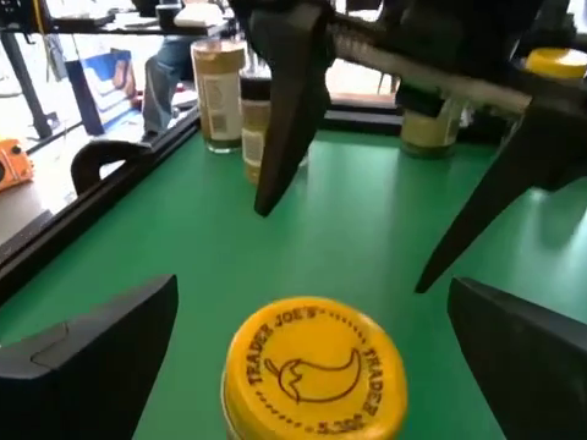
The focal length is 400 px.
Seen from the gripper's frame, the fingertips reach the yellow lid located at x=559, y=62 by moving 0.234 m to the right, 0.071 m up and 0.275 m forward.
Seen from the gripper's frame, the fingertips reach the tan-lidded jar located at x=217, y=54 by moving 0.073 m to the left, 0.080 m up and 0.330 m forward.
